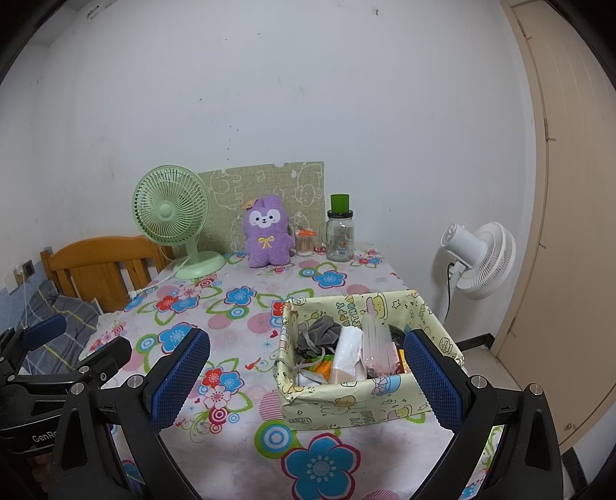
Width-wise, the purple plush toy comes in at 124 millimetres.
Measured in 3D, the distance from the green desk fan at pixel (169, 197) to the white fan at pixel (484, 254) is 948 millimetres.
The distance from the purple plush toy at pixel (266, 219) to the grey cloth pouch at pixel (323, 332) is 461 millimetres.
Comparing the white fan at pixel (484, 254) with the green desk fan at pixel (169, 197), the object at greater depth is the white fan.
